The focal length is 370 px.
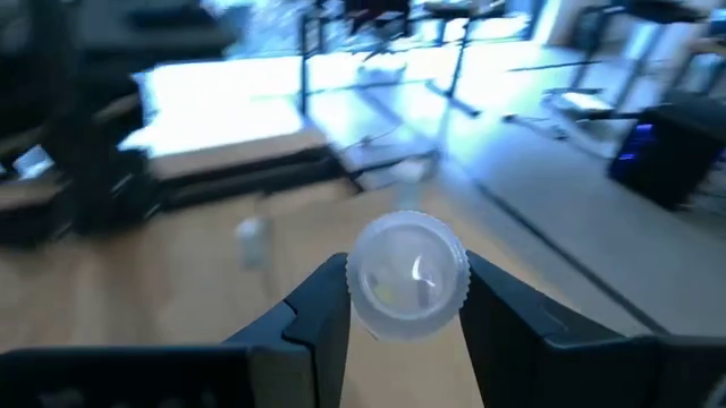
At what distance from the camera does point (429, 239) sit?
0.10 metres

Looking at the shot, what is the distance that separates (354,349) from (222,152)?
443mm

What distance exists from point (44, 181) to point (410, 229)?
677 millimetres

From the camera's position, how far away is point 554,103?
10.787ft

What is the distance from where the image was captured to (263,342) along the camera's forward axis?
0.191ft

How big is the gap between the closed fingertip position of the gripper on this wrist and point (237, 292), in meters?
0.40

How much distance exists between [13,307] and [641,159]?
281.5 cm

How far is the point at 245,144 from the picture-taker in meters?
0.70

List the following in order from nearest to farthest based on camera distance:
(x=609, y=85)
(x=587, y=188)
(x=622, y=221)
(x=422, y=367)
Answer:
(x=422, y=367), (x=622, y=221), (x=587, y=188), (x=609, y=85)

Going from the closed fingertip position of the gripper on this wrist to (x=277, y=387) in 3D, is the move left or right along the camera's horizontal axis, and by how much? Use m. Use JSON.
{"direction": "left", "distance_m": 0.022}

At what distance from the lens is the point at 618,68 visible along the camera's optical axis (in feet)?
12.26

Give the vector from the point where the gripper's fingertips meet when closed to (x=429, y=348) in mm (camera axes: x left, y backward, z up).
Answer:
(-57, -318, -148)

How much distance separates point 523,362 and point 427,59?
4116mm

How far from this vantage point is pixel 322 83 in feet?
10.24

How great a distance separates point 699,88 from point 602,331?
335.4cm

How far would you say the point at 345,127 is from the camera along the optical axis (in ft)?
8.45

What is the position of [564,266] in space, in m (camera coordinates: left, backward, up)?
(-0.903, -1.717, -0.290)

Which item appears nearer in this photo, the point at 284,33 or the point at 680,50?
the point at 680,50

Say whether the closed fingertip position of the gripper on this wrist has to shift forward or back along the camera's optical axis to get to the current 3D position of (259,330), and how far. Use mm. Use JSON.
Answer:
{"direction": "back", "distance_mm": 46}

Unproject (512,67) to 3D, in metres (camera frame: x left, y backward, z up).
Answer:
(-1.499, -3.907, 1.468)

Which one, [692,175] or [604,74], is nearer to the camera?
[692,175]

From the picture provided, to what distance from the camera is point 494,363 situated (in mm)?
77

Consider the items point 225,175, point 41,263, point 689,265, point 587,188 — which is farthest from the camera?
point 587,188

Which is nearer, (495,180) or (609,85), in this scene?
(495,180)

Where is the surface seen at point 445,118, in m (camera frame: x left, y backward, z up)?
(-0.572, -2.853, 0.671)

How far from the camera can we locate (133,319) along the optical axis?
41.3cm

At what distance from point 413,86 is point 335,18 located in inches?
51.77
